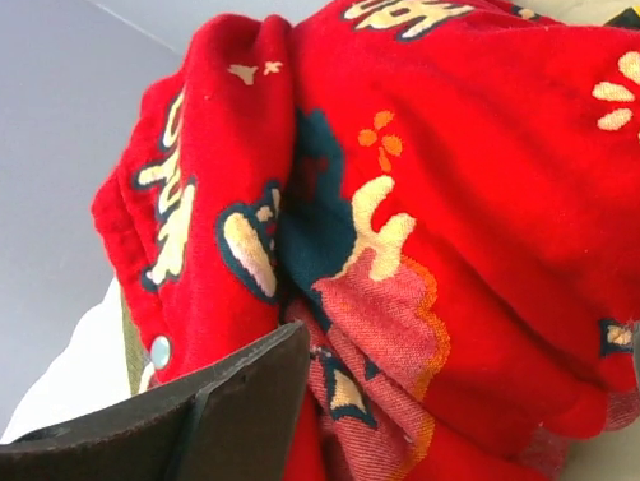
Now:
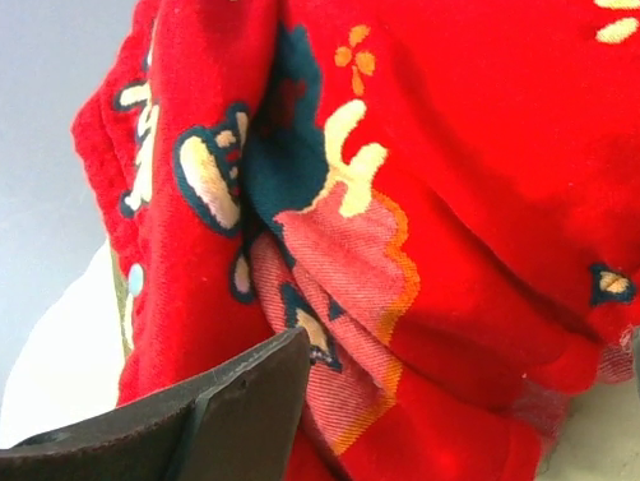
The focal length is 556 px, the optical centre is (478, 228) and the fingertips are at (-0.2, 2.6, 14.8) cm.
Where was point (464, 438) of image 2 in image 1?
out of view
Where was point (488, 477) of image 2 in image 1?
out of view
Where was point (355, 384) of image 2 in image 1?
[389, 440]
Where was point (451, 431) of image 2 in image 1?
out of view
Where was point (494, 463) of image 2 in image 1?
out of view
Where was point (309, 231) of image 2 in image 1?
[345, 297]
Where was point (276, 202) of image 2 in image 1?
[312, 270]
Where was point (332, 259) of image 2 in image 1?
[370, 322]
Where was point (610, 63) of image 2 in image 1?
[610, 146]
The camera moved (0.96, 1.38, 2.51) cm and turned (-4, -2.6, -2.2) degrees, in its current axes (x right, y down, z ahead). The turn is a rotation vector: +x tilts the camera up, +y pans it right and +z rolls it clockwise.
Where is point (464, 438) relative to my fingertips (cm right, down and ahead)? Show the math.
In image 1: out of view, so can't triangulate
Depth by eye: about 18.2 cm
Right of the camera = (x - centre x) * depth / focal length = (464 - 478) * 18.2 / 556 = -0.5 cm
Down from the camera = (y - centre y) * depth / focal length = (438 - 228) * 18.2 / 556 = 6.9 cm
Offset = (right, down, depth) - fingertips = (-0.5, 6.9, 18.2) - (-0.2, 2.6, 14.8) = (-0.3, 4.3, 3.4) cm
Between the fingers? no
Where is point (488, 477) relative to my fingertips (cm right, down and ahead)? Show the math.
In image 1: out of view, so can't triangulate
Depth by eye: about 18.5 cm
Right of the camera = (x - centre x) * depth / focal length = (488 - 478) * 18.5 / 556 = 0.3 cm
Down from the camera = (y - centre y) * depth / focal length = (477 - 228) * 18.5 / 556 = 8.3 cm
Offset = (right, down, depth) - fingertips = (0.3, 8.3, 18.5) - (-0.2, 2.6, 14.8) = (0.5, 5.7, 3.7) cm
Between the fingers? no
